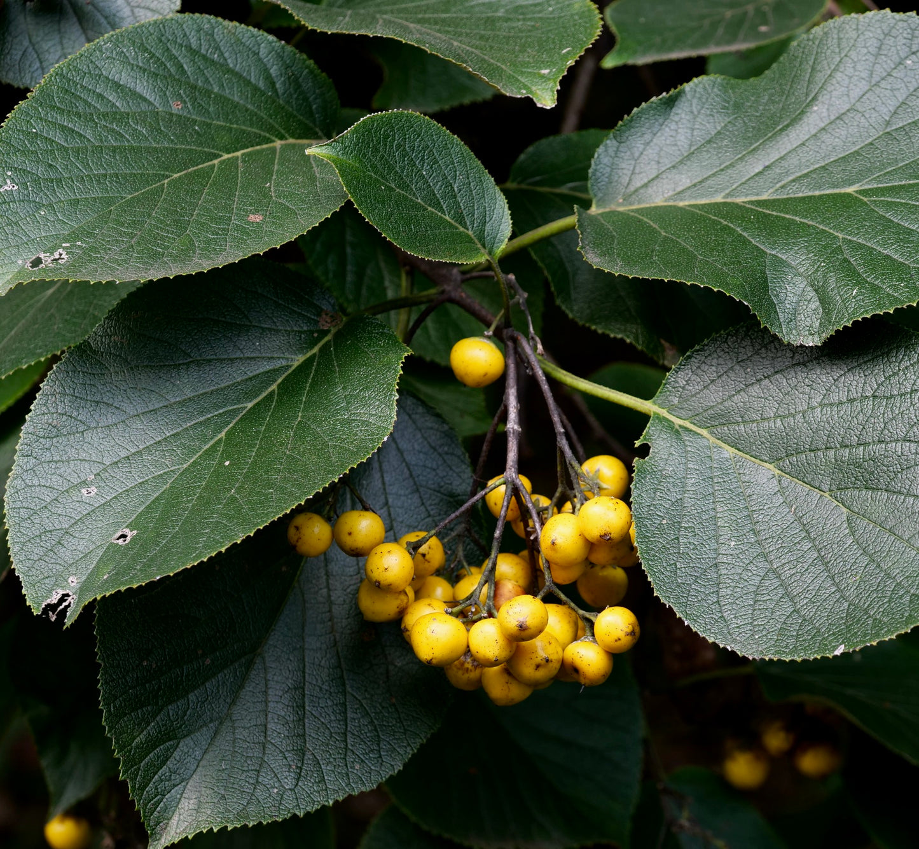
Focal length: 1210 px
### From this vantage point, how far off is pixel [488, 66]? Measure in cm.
20.2 centimetres

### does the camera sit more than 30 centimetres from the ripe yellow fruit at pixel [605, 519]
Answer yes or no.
No

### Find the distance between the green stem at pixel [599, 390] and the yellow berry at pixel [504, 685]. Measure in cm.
5.3 centimetres

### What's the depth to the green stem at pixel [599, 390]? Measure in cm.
20.7 centimetres

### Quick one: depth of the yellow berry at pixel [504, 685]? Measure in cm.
19.1 centimetres

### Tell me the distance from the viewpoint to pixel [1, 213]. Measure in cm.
18.8 centimetres

